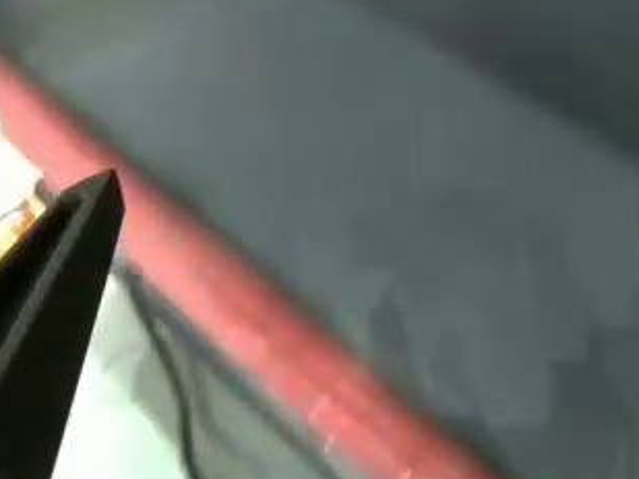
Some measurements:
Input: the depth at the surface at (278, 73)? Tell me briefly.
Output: The z-distance from the camera to the surface at (278, 73) is 35.4 cm.
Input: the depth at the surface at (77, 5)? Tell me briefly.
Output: The z-distance from the camera to the surface at (77, 5) is 39.5 cm.
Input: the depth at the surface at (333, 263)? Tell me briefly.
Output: The z-distance from the camera to the surface at (333, 263) is 30.3 cm.
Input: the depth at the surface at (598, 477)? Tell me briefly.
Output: The z-distance from the camera to the surface at (598, 477) is 25.0 cm.
